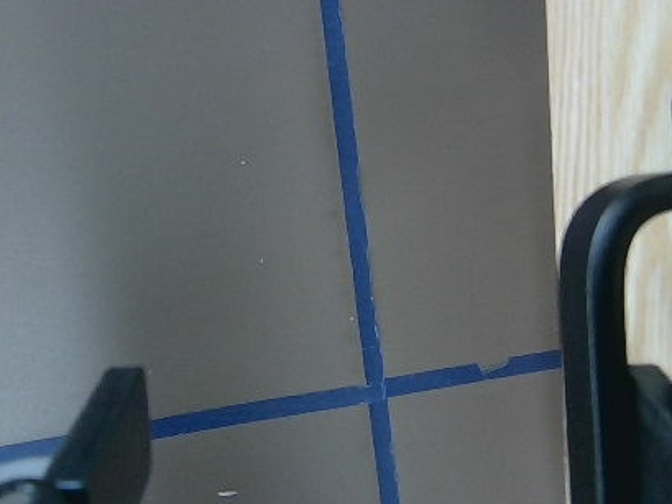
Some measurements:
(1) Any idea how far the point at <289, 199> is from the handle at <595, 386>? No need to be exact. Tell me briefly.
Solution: Looks like 25 cm.
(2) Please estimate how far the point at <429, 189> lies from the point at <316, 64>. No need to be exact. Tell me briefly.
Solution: Close to 8 cm.
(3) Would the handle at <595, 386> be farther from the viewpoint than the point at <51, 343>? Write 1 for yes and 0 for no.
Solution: 0
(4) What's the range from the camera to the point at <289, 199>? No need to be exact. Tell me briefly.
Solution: 37 cm, roughly.
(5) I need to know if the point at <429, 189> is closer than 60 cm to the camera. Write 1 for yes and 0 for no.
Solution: 1
